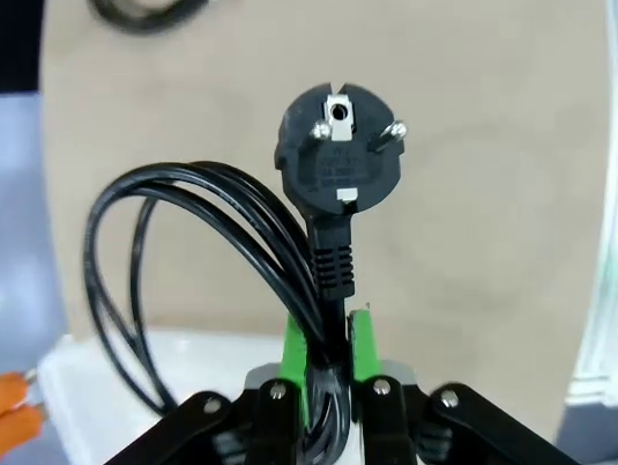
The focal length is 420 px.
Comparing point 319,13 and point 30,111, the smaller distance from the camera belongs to point 319,13.
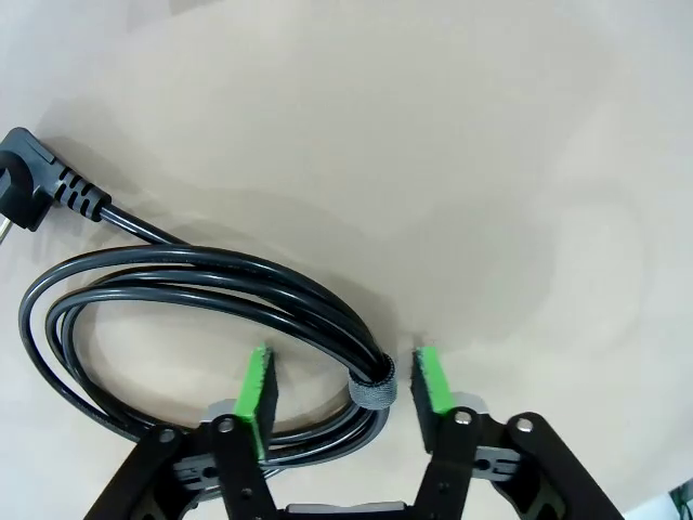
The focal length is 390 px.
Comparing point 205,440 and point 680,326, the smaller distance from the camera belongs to point 205,440.
